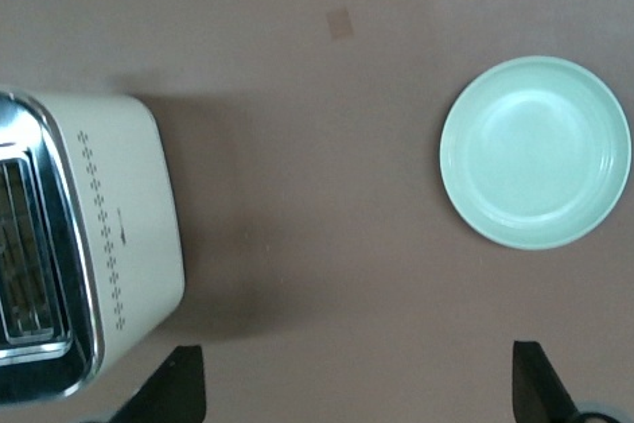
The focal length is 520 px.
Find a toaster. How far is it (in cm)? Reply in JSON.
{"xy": [72, 266], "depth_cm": 39.8}
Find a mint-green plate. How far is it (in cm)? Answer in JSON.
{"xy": [535, 138], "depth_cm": 55.7}
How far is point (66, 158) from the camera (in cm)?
39.6
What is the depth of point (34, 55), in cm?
56.0
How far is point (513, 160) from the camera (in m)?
0.558
